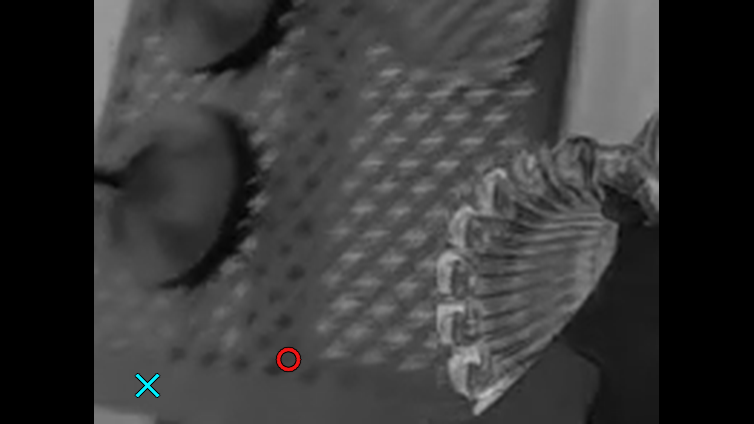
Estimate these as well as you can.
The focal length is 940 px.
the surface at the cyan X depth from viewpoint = 376 millimetres
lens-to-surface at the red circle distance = 336 millimetres
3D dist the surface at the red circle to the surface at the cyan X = 66 millimetres
